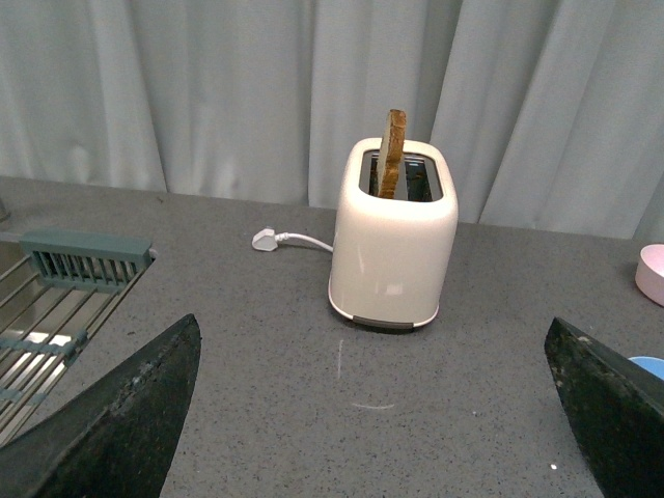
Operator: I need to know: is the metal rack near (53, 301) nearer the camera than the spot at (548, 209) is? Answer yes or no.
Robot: yes
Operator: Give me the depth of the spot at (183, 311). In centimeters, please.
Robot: 50.5 cm
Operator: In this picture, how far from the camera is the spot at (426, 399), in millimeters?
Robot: 417 mm
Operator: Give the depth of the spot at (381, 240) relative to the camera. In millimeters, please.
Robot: 423 mm
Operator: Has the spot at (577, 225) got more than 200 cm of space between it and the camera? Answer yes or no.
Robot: no
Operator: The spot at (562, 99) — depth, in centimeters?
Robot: 59.1 cm
